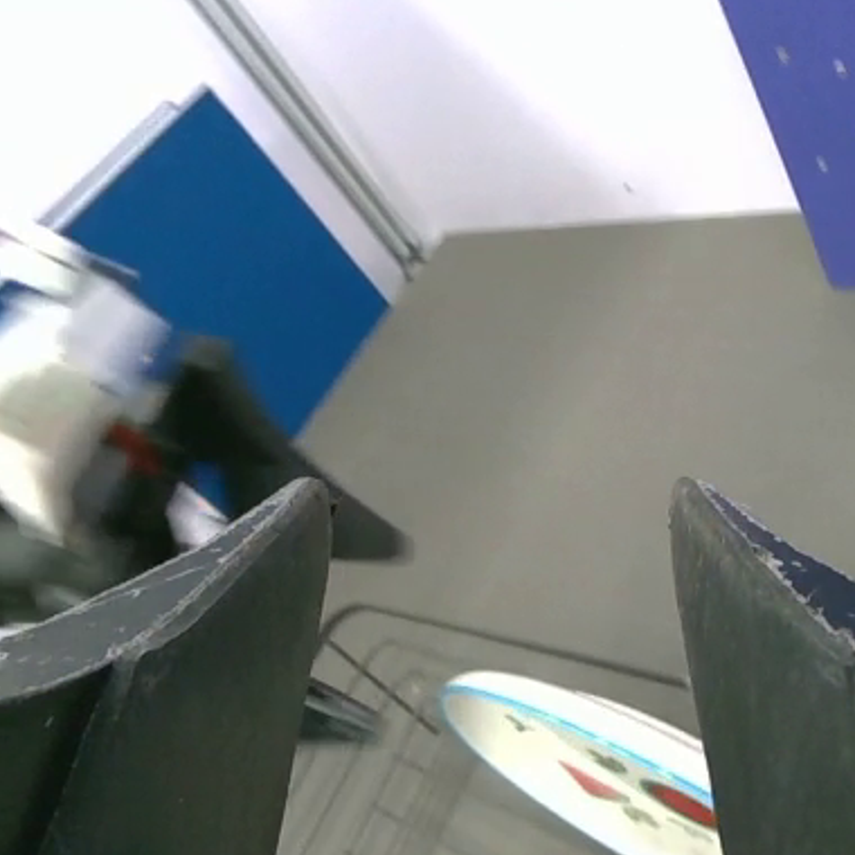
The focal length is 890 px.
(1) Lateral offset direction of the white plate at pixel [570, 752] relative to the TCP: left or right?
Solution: right
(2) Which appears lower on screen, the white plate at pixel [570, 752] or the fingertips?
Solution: The white plate at pixel [570, 752] is lower in the shot.
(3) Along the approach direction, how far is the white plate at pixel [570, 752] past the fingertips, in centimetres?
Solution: Close to 4 cm.
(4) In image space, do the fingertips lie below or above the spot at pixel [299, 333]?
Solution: In the image, the fingertips are below the spot at pixel [299, 333].
